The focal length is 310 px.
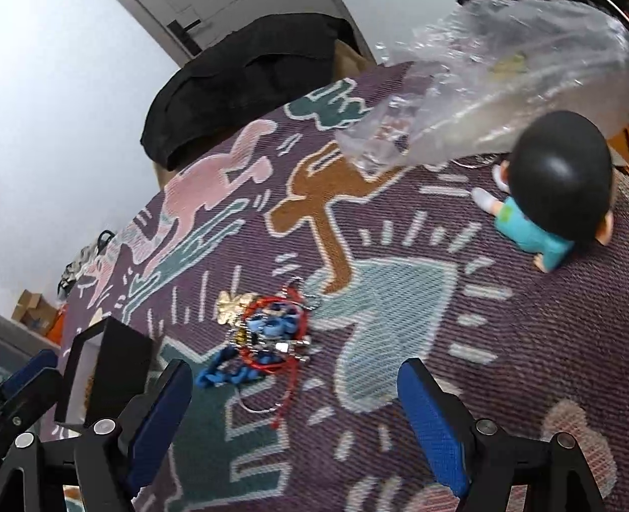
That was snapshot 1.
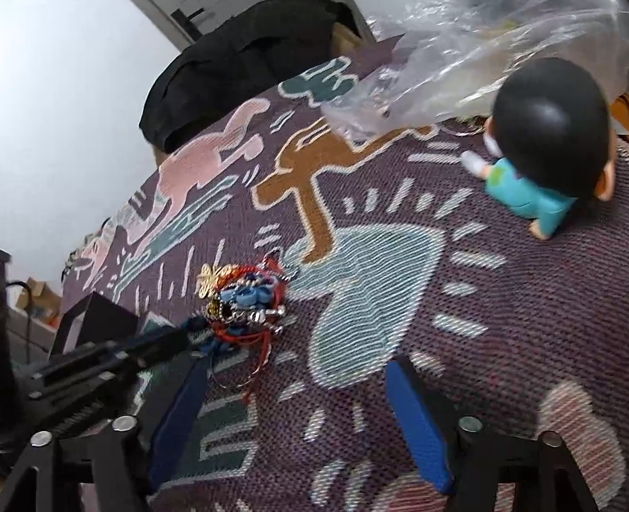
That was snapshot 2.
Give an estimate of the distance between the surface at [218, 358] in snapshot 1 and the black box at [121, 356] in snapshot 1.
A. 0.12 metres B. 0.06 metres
A

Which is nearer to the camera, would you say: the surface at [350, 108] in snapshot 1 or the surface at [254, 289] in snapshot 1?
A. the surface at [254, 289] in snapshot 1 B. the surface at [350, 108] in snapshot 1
A

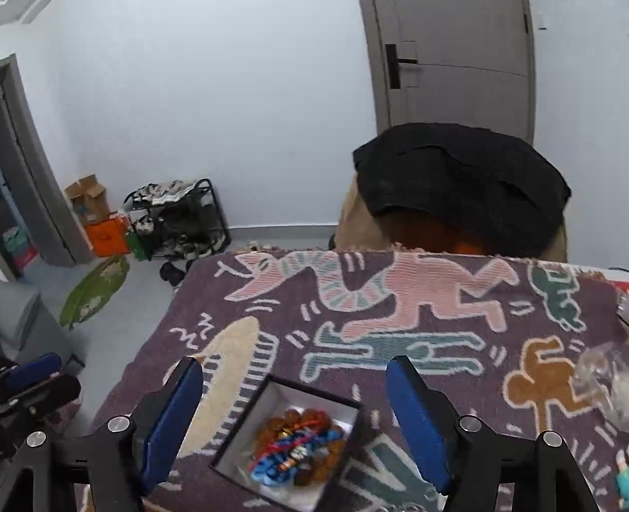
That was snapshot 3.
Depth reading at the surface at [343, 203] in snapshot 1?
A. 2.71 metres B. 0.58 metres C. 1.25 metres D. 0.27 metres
D

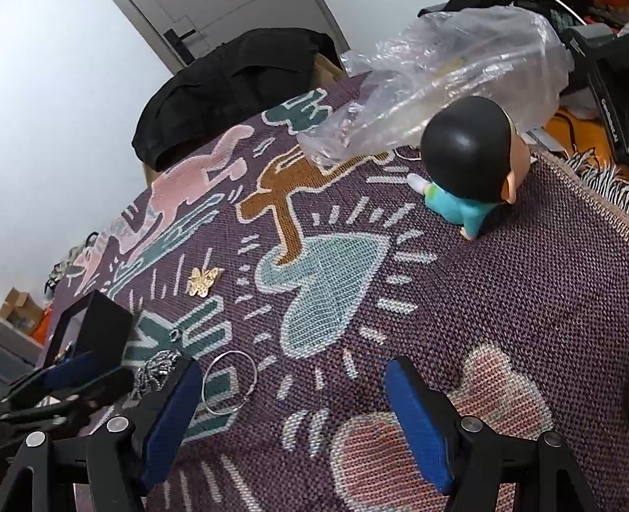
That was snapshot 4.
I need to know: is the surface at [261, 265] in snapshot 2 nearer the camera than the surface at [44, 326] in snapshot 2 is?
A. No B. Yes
B

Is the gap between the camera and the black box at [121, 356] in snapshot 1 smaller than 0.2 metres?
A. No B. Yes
A

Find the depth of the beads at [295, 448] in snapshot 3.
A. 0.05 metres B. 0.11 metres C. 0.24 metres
C

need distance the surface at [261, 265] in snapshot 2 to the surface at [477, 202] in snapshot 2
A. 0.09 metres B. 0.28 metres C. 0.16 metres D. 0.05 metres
C

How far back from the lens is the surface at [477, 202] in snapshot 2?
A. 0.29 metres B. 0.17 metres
B

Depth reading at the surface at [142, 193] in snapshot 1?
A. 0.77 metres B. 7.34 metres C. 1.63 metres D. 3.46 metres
C

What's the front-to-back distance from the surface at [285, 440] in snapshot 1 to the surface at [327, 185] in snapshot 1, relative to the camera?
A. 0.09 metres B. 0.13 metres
B

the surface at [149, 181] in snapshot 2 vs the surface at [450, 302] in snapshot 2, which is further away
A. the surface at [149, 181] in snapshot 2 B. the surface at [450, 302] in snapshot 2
A

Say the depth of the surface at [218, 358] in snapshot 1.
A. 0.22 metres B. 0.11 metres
A

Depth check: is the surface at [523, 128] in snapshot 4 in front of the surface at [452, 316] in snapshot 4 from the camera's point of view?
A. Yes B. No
B

